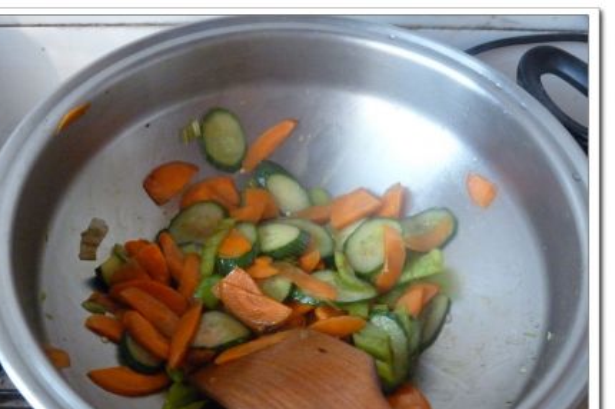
What depth would a depth sensor at the camera report for the cucumber slice with green skin at (223, 139), in centimeters? Roughly is fine. 76 centimetres.
What depth would a depth sensor at the camera report for the stainless steel wok at (338, 149), in centimeters? Roughly is fine. 77 centimetres.
What depth would a depth sensor at the camera report for the chopped vegetable piece at (128, 381), in centimeters? Roughly is fine. 67 centimetres.
What depth would a depth sensor at the camera report for the sliced carrot at (251, 346), in centimeters? Roughly is fine. 68 centimetres.
What depth would a depth sensor at the camera report for the black pan handle at (564, 72), in centimeters? Roughly is fine. 72 centimetres.
